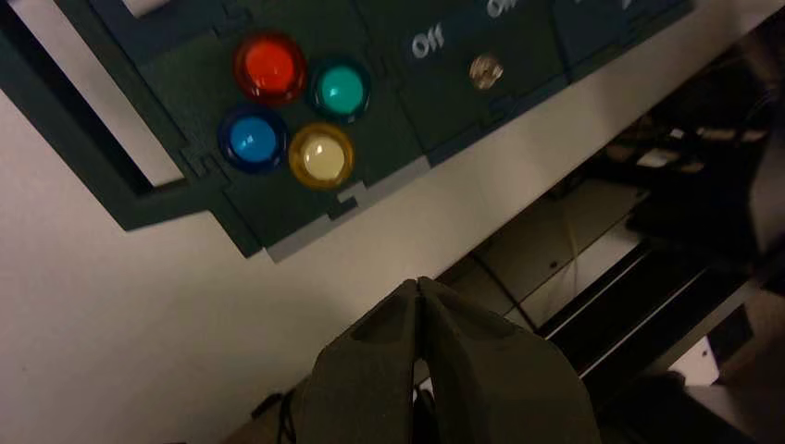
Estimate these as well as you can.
- If this photo were mirrored left to right, would the red button located at 270,68 end up on the right half?
- yes
- Turned upside down by a half turn, would the image show the blue button located at 252,134 in its left half?
- no
